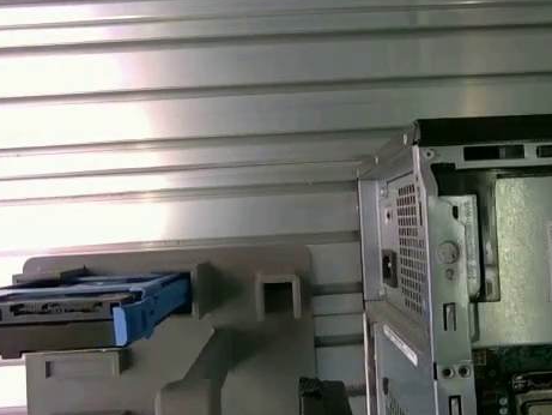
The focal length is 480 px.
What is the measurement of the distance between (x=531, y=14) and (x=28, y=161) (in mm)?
417

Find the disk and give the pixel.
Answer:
(56, 314)

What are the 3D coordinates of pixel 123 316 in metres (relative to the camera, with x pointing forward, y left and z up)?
(0.203, 0.064, -0.046)

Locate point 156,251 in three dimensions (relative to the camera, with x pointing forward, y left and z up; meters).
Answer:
(0.364, 0.091, -0.033)

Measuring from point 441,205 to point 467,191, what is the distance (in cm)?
1.4

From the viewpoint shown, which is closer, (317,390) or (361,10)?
(317,390)

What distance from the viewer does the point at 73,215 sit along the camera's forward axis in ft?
1.219

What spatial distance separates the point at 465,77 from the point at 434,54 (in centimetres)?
3.1

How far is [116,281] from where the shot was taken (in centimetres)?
32.9

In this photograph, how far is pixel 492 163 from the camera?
20.0cm

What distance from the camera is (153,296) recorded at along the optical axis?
0.797 ft

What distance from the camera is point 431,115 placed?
37.6 centimetres

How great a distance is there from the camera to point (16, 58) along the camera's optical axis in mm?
379

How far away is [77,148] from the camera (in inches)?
14.73

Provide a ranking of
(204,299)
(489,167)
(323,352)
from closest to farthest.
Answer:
(489,167) → (204,299) → (323,352)

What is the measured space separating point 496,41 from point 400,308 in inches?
9.16

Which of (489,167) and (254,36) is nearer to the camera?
(489,167)

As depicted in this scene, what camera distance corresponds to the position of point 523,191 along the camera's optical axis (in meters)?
0.208
